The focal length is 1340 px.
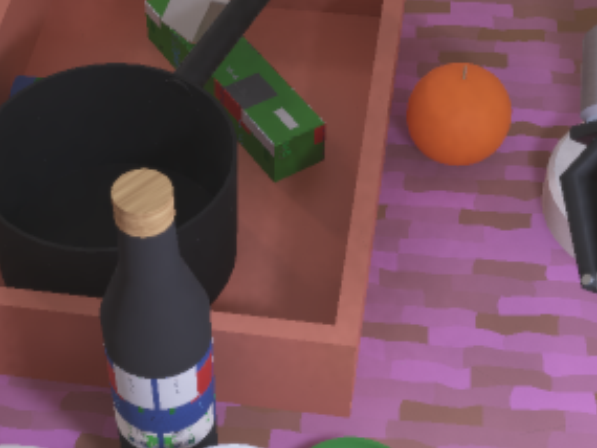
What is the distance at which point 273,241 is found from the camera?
93.5 centimetres

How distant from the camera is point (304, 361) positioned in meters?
0.80

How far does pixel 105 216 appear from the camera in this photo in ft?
3.10

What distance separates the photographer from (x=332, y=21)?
1.09 metres

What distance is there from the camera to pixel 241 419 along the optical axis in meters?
0.84

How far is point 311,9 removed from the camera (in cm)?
110.1

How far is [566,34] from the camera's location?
109.0 cm

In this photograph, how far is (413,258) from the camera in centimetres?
93.1
